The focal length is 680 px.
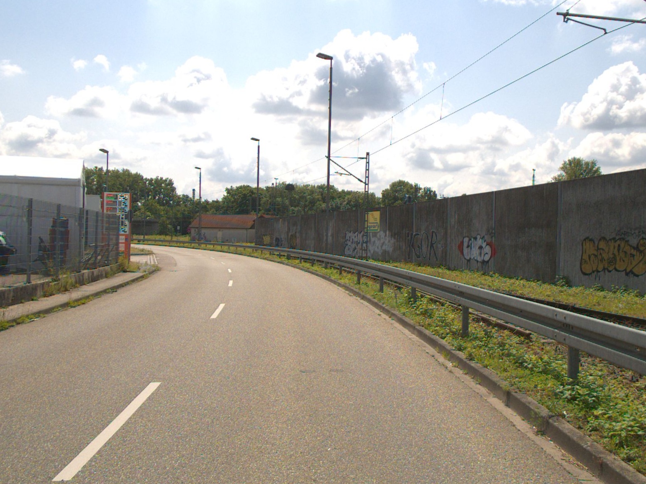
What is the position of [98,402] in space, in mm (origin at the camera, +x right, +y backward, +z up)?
(-2065, -6240, -1409)

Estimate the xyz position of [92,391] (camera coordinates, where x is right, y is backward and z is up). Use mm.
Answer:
(-2249, -6630, -1389)

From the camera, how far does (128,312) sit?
44.9 ft

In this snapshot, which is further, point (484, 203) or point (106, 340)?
point (484, 203)

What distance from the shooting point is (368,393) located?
6.58 meters

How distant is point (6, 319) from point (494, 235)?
2534 cm

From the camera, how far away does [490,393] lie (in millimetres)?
6592

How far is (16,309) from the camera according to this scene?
1322 centimetres

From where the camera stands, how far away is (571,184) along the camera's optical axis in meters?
26.4

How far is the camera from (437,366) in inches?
306

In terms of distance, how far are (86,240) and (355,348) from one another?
1465 centimetres

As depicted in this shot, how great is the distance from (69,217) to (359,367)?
1386 centimetres

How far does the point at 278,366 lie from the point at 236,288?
11.9 metres

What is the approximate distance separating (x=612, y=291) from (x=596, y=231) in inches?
227

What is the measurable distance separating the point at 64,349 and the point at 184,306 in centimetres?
546

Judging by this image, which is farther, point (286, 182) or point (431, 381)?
point (286, 182)

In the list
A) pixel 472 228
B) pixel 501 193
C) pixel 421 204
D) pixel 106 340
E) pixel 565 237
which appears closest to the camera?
pixel 106 340

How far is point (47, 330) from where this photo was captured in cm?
1106

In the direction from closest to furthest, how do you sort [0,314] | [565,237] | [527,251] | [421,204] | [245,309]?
[0,314] < [245,309] < [565,237] < [527,251] < [421,204]

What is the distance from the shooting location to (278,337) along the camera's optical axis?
10003mm

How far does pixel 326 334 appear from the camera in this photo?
410 inches

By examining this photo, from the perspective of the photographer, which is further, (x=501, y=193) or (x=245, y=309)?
(x=501, y=193)

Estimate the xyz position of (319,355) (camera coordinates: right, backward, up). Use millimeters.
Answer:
(-52, -8569, -1370)
